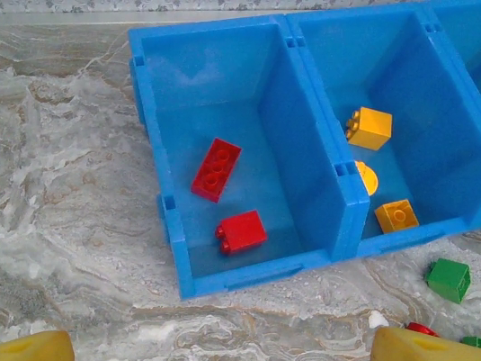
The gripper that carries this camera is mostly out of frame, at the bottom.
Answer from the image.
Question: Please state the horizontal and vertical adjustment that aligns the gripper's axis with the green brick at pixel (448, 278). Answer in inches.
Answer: Right 9.4 inches / down 5.7 inches.

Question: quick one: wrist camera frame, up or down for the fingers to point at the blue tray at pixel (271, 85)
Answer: Up.

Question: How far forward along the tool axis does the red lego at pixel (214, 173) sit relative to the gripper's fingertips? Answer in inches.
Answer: 11.4 inches.

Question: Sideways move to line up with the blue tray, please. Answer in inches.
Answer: Right 2.2 inches.

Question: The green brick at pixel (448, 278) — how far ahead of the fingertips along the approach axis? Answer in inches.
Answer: 9.3 inches.

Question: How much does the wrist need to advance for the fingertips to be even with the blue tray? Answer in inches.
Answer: 13.1 inches.

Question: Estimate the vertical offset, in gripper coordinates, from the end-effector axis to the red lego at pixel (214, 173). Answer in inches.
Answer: Down 1.9 inches.

